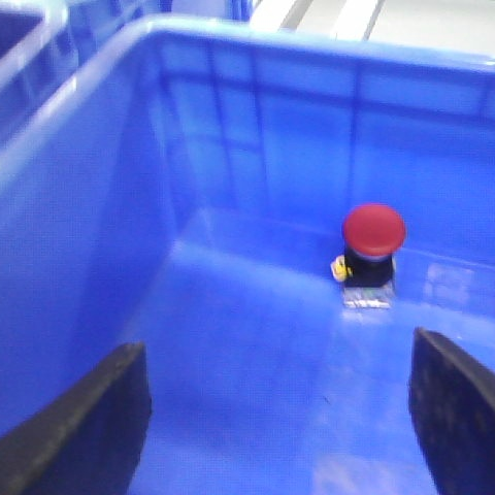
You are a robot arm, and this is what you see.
The real-world width of the dark red domed button is close to 3.8 cm.
The camera depth at the dark red domed button is 31.2 cm.
